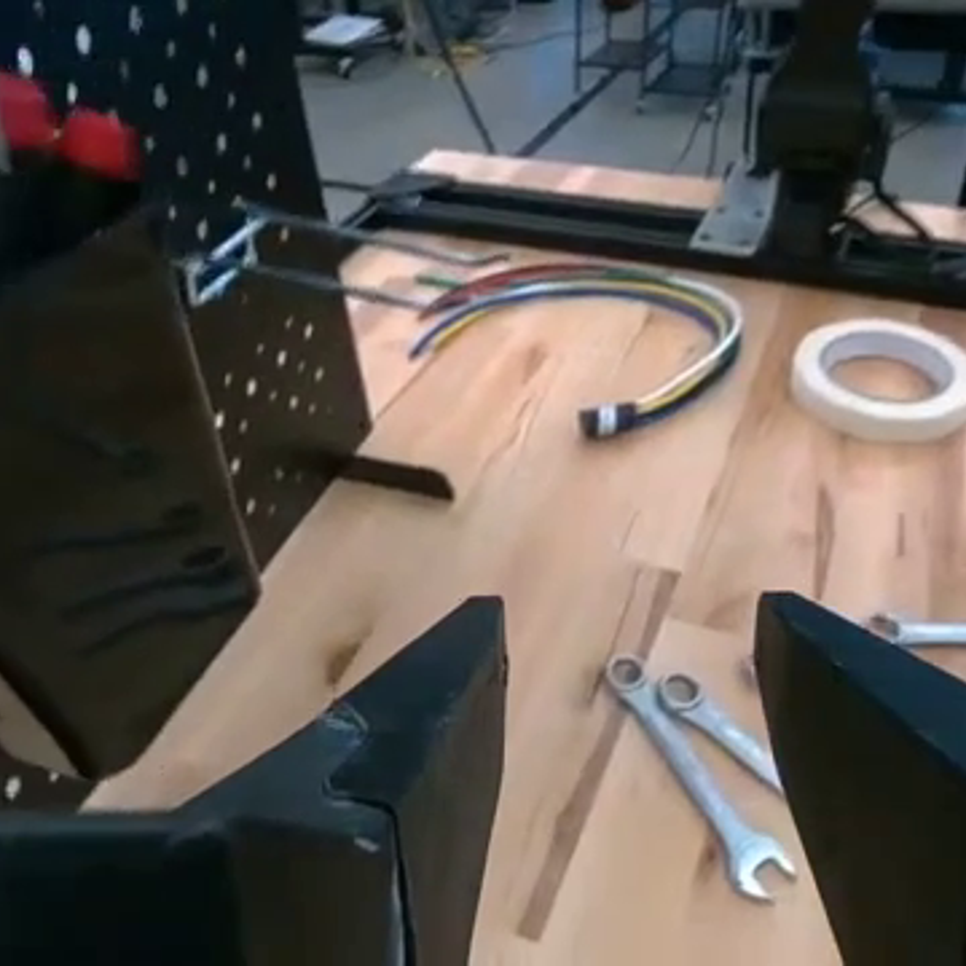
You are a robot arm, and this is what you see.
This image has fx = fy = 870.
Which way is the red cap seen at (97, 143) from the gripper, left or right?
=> Left
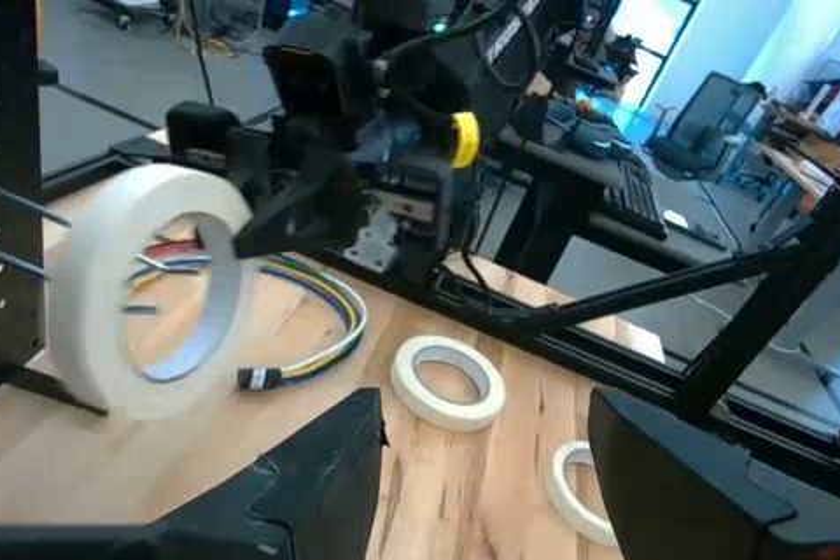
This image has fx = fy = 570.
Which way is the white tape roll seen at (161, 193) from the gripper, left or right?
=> Left
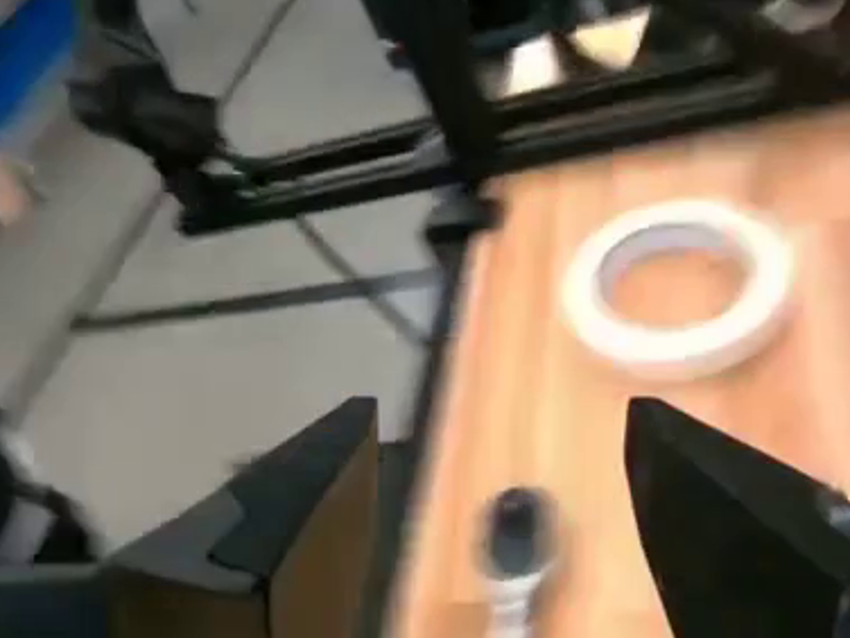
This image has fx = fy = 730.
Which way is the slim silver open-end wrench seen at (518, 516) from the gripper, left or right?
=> Right
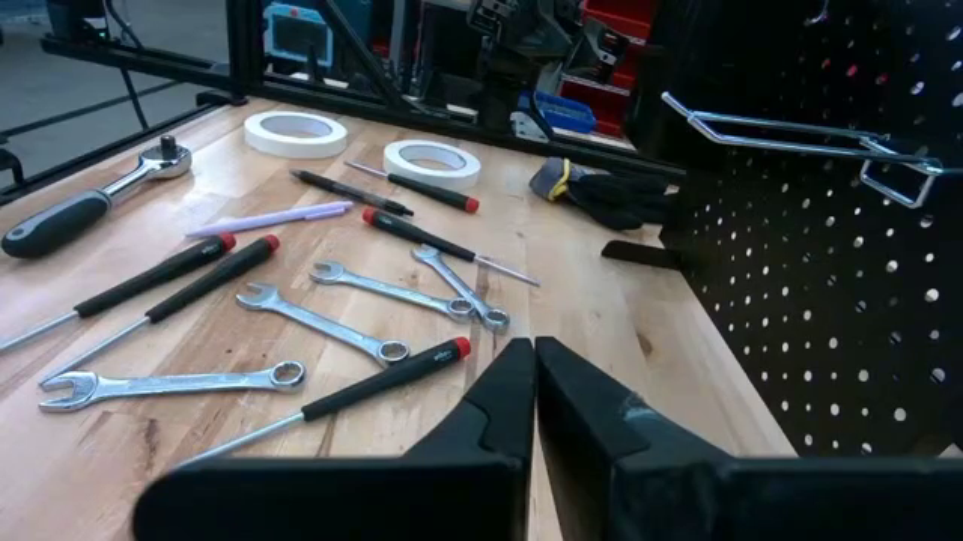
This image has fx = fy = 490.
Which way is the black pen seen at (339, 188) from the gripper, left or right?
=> Left
